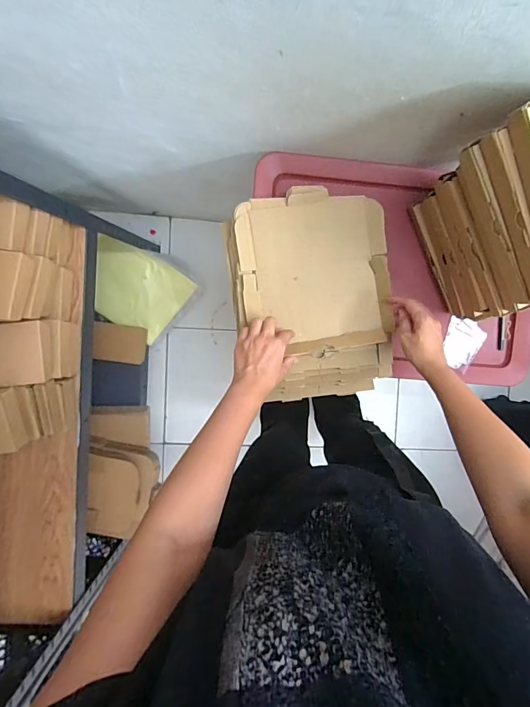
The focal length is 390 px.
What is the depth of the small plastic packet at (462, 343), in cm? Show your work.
Opposite edges: (472, 320), (456, 370)
Real size ≈ 9.6 cm
Size in the image = √((472 − 456)² + (370 − 320)²) = 52 px
Depth = focal length × real size / size in the image = 390 × 9.6 / 52 = 72.0 cm
